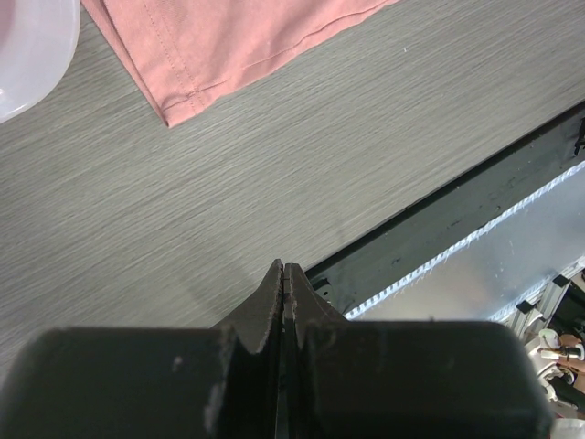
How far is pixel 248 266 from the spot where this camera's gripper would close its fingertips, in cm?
19.7

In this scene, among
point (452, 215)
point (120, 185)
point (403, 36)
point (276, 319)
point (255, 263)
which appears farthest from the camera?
point (452, 215)

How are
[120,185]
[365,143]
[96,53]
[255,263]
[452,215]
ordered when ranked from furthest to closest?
[452,215], [255,263], [365,143], [120,185], [96,53]

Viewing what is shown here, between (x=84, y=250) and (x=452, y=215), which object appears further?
(x=452, y=215)

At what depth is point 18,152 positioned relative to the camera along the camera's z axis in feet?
0.66

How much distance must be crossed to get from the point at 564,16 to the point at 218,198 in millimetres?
375

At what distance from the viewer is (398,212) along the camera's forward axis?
0.41 metres

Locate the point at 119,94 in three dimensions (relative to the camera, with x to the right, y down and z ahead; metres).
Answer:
(-0.102, -0.074, 0.208)

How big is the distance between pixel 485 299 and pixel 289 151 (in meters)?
0.59

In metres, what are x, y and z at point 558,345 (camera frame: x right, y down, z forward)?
(0.727, 0.339, 0.974)

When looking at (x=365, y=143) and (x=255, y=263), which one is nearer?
(x=365, y=143)

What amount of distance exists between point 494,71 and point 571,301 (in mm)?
860

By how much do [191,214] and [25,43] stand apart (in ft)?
0.61

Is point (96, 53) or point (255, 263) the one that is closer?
point (96, 53)

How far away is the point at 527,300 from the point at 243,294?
30.05 inches

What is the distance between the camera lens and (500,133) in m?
0.41

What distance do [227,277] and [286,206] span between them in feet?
0.29

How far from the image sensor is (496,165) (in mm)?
441

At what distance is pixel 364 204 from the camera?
0.37 meters

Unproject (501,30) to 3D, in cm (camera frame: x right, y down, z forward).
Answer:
(18.6, -17.1, 31.8)

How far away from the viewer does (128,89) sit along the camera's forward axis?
0.21 m

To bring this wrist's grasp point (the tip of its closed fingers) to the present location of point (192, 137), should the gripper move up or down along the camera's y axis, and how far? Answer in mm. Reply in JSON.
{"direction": "up", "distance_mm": 75}

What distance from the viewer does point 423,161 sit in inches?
14.67

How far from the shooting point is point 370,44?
0.27 m

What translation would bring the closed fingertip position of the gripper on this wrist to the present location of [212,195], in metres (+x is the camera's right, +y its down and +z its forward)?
(-0.059, -0.038, 0.128)

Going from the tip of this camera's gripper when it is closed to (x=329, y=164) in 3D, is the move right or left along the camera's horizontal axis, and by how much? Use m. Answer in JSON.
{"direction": "right", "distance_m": 0.035}

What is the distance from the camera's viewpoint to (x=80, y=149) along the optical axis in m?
0.21
